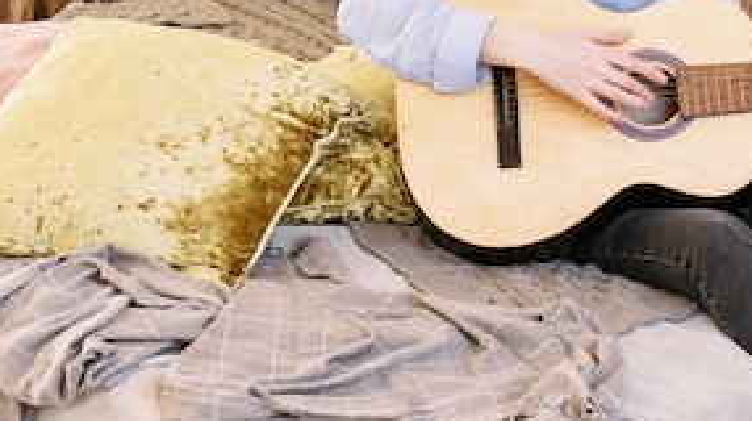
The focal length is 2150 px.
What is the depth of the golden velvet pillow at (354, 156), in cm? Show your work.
Edges: (346, 45), (346, 223)
Actual span ~ 21.9 cm
Span in the image = 223 - 45 = 178 px
Distance from the camera = focal length * actual span / span in the image = 2150 * 21.9 / 178 = 264.5 cm
